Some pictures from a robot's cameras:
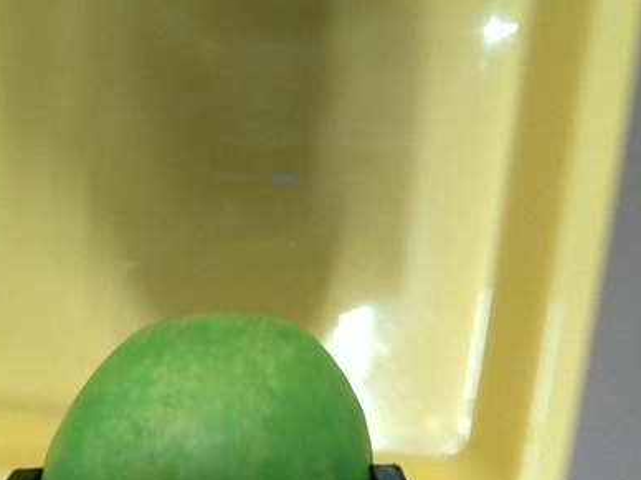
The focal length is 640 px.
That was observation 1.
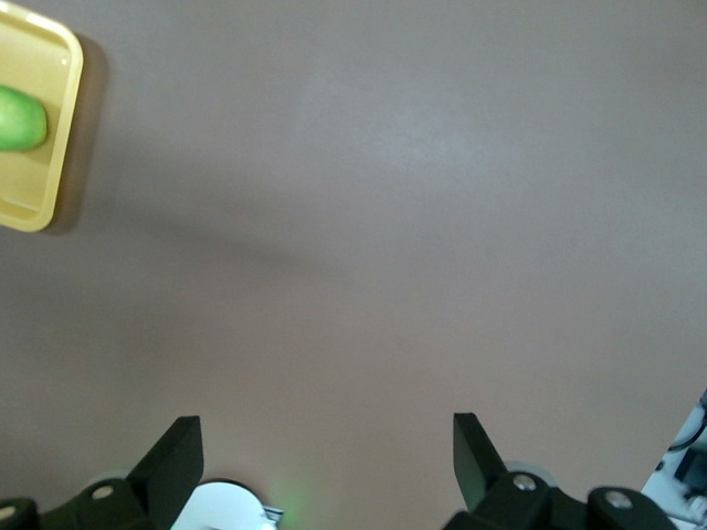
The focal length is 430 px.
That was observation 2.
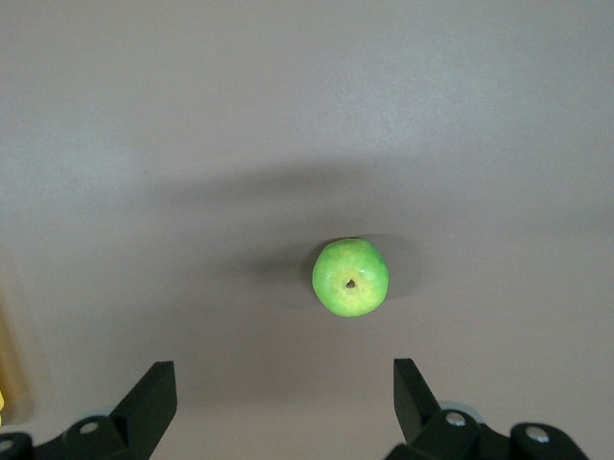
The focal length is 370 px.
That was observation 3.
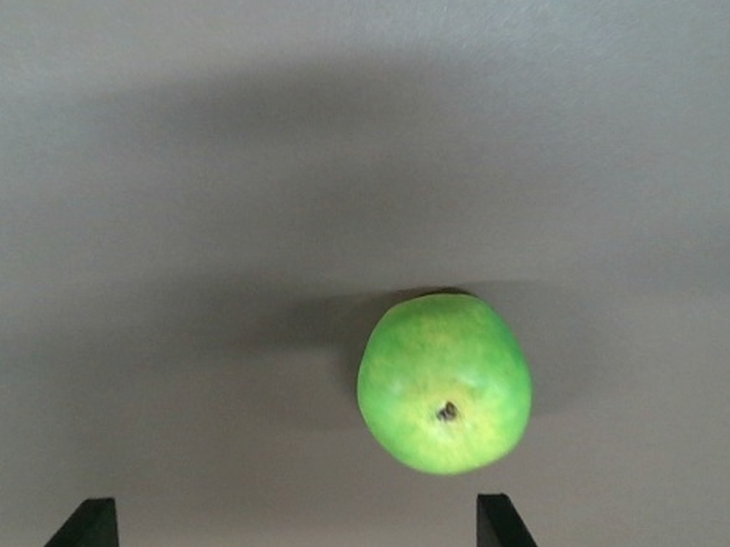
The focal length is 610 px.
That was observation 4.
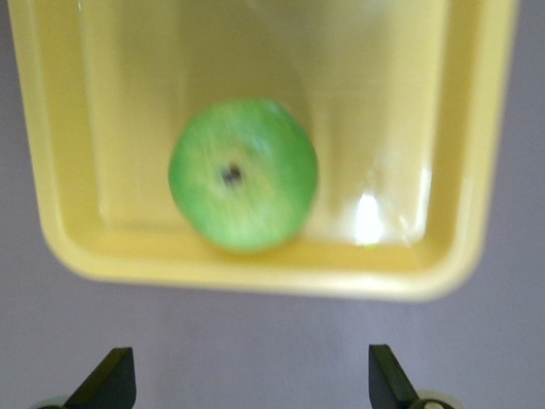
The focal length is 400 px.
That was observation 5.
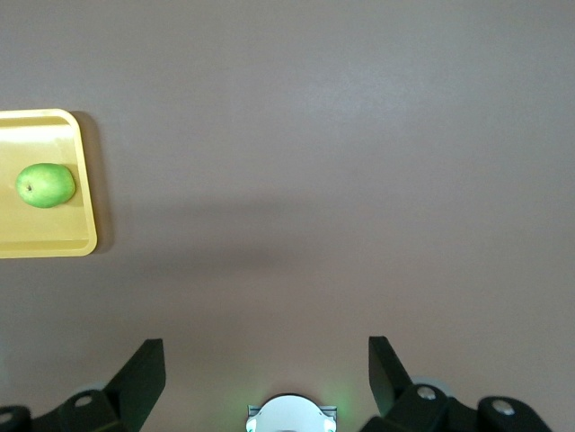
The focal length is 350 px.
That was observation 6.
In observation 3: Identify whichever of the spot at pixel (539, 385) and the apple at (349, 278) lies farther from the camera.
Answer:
The spot at pixel (539, 385) is the more distant one.
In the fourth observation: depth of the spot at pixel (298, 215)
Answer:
Its depth is about 29.9 cm.
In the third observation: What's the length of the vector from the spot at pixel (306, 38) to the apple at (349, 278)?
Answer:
Approximately 24.4 cm.
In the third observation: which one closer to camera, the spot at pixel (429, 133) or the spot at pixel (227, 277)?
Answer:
The spot at pixel (429, 133), I think.
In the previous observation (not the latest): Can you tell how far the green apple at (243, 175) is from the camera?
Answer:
It's roughly 18.1 cm from the lens.
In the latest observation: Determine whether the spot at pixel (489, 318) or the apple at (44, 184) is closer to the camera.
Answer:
I'd say the apple at (44, 184).
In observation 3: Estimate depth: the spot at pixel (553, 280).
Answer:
It's roughly 40.3 cm from the lens.
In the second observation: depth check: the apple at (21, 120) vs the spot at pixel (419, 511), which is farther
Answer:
The farther one is the spot at pixel (419, 511).
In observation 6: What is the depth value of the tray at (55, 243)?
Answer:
Maybe 66.1 cm.
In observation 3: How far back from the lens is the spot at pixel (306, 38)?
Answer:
Looks like 37.2 cm.
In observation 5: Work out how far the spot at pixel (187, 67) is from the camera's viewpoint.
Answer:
The spot at pixel (187, 67) sits about 24.2 cm away.
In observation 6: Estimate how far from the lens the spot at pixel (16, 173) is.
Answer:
Looks like 64.3 cm.
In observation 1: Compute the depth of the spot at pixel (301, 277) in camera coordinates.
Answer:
It's about 23.5 cm away.
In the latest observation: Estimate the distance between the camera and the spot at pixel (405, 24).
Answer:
Depth: 56.2 cm.
